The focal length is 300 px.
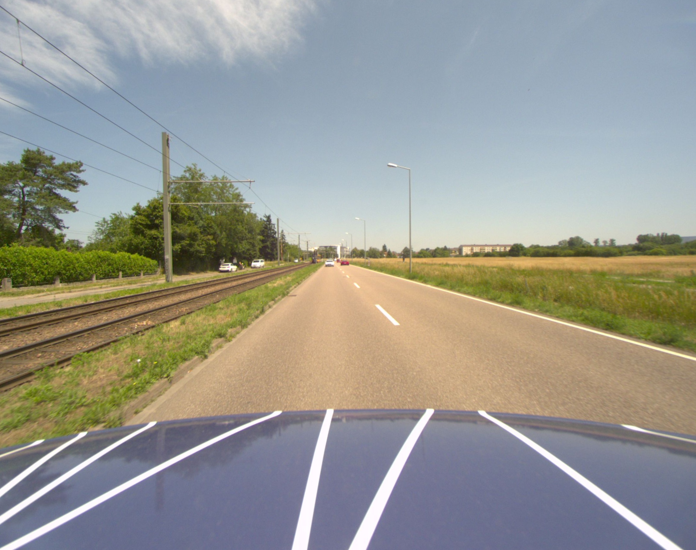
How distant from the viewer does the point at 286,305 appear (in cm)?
1082

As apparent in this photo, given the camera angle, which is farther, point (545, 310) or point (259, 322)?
point (545, 310)

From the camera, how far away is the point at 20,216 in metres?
34.4

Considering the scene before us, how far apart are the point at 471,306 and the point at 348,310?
4.04 metres

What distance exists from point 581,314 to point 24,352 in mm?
13660

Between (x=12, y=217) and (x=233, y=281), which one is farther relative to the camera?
(x=12, y=217)

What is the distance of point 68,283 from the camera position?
68.3 feet

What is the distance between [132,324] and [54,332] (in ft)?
6.06

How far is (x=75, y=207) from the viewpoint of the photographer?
39.9 meters

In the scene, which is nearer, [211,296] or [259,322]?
[259,322]

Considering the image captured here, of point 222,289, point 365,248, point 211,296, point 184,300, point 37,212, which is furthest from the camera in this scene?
point 365,248

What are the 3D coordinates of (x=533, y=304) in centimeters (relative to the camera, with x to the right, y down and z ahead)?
(600, 94, 1009)

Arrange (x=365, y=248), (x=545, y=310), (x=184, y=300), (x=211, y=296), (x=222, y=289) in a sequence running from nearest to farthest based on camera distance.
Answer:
1. (x=545, y=310)
2. (x=184, y=300)
3. (x=211, y=296)
4. (x=222, y=289)
5. (x=365, y=248)

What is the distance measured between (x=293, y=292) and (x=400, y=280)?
8695 millimetres

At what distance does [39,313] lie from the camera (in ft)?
34.0

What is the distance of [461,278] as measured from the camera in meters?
16.8

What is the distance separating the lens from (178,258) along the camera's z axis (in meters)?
35.4

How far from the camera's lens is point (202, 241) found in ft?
130

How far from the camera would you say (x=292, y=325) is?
7653mm

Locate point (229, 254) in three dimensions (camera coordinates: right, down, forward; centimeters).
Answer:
(-1909, -336, 4607)

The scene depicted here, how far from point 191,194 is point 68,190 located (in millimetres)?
15284

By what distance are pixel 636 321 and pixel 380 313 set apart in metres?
5.91

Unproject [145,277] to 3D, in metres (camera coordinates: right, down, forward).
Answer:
(-21.15, 0.26, 29.59)
